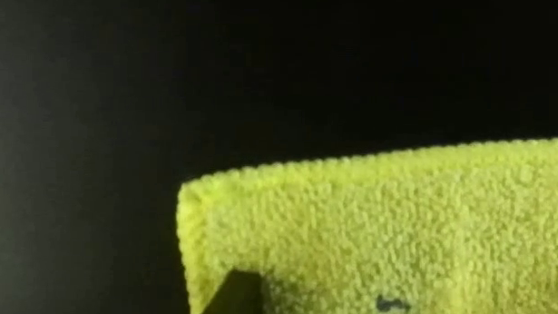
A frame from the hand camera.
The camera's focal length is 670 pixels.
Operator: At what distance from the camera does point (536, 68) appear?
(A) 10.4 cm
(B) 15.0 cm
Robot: (B) 15.0 cm
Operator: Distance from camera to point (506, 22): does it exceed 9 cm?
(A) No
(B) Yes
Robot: (B) Yes
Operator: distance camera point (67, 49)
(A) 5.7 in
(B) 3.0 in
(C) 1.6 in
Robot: (A) 5.7 in
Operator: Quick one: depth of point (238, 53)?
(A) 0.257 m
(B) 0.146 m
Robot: (B) 0.146 m
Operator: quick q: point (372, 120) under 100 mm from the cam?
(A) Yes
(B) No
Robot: (B) No
